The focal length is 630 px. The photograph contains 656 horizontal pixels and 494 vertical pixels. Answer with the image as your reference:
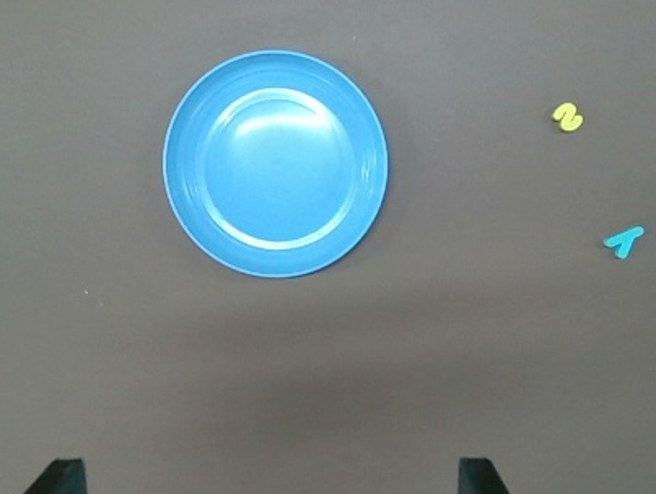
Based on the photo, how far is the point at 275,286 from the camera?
589mm

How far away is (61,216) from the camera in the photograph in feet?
1.923

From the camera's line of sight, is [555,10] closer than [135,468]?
Yes

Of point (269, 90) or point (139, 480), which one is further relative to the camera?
point (139, 480)

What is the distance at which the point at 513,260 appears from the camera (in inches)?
22.80

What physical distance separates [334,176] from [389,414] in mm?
231

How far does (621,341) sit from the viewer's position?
587mm

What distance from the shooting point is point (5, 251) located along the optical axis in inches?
23.32

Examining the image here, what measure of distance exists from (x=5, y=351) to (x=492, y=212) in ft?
1.580

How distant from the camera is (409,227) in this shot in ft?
1.896

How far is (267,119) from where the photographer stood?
0.561 metres

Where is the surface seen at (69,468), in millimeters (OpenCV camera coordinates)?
(-59, 50, 142)

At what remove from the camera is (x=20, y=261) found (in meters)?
0.593

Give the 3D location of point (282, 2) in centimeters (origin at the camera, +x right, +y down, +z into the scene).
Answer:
(-4.1, -21.7, 55.5)

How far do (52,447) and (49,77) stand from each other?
0.357 meters

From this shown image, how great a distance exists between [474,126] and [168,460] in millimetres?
430

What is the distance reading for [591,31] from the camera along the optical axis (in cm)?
55.1

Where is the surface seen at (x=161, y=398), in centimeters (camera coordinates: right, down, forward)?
(-16.0, 14.6, 60.7)

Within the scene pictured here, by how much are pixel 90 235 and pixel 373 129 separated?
28.1cm

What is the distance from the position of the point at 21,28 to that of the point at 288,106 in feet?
0.841

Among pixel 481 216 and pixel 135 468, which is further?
pixel 135 468
